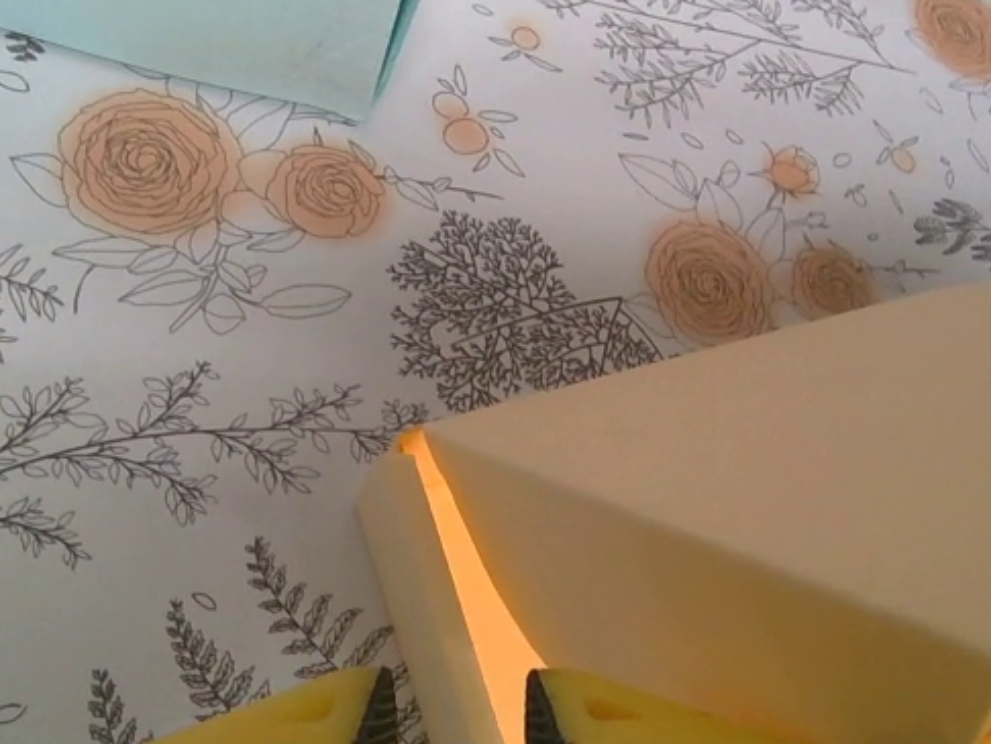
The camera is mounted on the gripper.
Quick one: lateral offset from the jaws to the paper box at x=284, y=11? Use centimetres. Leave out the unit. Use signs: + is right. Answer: -3.8
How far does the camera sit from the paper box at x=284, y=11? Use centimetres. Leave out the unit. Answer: 17.2
